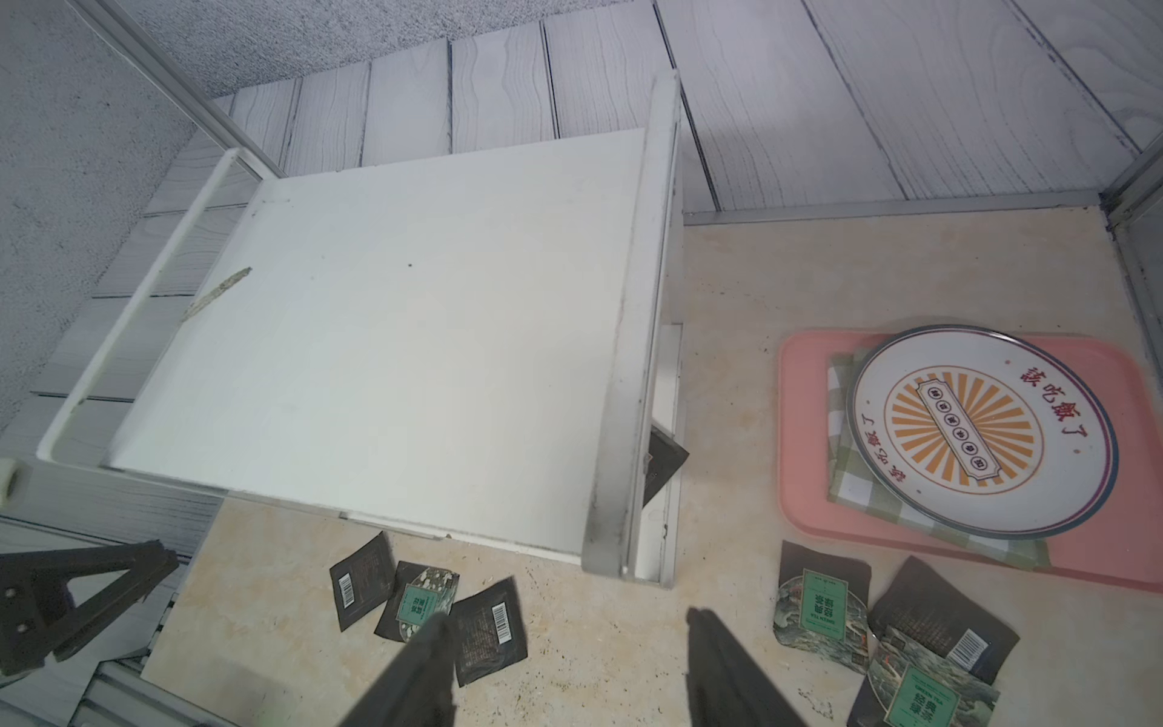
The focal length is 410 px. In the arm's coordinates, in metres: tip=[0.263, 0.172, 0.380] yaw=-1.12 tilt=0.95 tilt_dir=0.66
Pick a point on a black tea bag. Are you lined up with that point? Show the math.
Black tea bag: at (486, 617)
Spot straight below the gripper: (672, 606)
Gap right in the picture ~ -0.204 m
Gap up in the picture ~ -0.012 m
Picture right, in the arm's axes = (cos(yaw), sin(yaw)) = (cos(-1.12), sin(-1.12)) = (0.436, -0.900)
Picture up, in the arm's axes = (-sin(yaw), cos(yaw)) = (0.900, 0.436)
Move = gap right * picture right + gap up * picture up = -0.204 * (0.436, -0.900) + (-0.012) * (0.900, 0.436) = (-0.100, 0.178) m
Goal = tip + move = (0.263, 0.172) + (-0.100, 0.178) = (0.163, 0.350) m
Length of the move = sqrt((-0.100)**2 + 0.178**2) = 0.204 m
Lined up (within 0.02 m)? 0.204 >= 0.02, so no
